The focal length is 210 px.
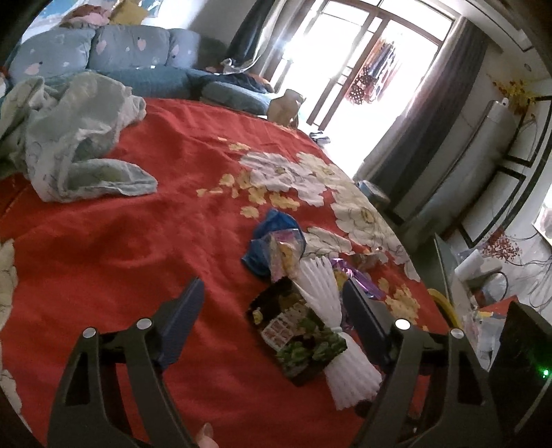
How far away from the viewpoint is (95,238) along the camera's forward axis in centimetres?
13.2

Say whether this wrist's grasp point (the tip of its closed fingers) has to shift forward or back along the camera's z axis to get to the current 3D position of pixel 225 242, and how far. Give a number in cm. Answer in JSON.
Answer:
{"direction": "forward", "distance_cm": 6.7}

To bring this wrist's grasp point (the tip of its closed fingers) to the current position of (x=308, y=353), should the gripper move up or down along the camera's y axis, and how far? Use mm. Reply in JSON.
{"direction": "down", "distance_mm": 59}

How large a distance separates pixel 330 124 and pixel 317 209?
2478 millimetres

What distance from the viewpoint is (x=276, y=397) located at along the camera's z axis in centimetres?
11.3

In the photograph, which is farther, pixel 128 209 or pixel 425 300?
pixel 425 300

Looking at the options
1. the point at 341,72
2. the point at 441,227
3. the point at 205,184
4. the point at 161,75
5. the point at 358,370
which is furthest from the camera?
the point at 341,72

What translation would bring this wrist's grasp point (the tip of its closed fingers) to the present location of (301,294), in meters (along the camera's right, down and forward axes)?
(0.020, 0.015, 0.017)

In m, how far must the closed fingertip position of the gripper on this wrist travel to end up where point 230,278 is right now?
0.06

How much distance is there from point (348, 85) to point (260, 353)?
266.0 centimetres

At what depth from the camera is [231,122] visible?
0.46 metres

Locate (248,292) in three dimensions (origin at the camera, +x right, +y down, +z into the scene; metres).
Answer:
(-0.023, 0.056, 0.173)

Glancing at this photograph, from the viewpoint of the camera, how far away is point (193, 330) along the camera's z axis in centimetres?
12.5

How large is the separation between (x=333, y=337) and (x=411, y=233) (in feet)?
6.60

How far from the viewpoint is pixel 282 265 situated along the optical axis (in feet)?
0.57

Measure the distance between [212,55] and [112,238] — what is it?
9.843 feet

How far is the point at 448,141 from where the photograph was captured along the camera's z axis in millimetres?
1406

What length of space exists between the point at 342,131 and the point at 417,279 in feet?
9.14

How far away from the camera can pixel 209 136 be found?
0.35m

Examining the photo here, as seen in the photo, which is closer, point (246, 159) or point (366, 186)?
point (246, 159)

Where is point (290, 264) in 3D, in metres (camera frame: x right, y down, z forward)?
(0.013, 0.032, 0.175)

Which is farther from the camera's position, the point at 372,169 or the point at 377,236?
the point at 372,169

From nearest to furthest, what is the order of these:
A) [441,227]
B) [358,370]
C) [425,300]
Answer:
[358,370] → [425,300] → [441,227]

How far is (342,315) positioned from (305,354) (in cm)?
5.1

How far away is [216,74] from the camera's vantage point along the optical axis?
5.957 ft

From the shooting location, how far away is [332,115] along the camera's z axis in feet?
7.21

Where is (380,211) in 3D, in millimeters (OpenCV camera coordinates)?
(984, -142, 1811)
